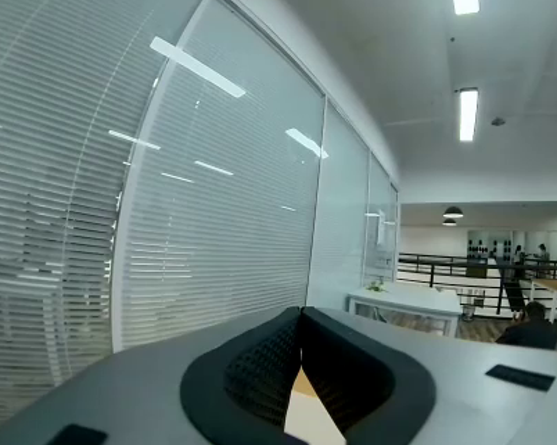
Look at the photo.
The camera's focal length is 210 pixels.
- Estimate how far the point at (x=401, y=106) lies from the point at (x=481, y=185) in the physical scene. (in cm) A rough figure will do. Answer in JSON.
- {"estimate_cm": 231}
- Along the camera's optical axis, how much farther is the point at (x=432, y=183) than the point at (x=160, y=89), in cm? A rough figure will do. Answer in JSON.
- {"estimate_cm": 277}
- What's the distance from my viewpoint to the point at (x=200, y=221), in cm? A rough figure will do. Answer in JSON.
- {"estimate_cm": 84}
